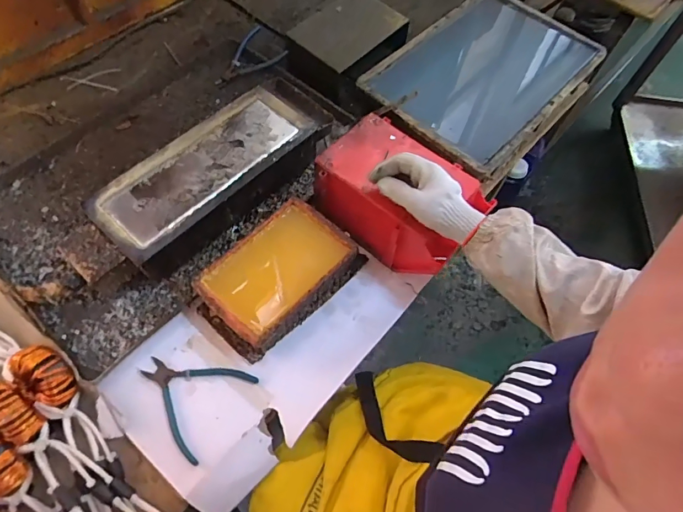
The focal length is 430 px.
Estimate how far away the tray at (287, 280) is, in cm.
62.3
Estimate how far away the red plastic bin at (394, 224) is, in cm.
64.6
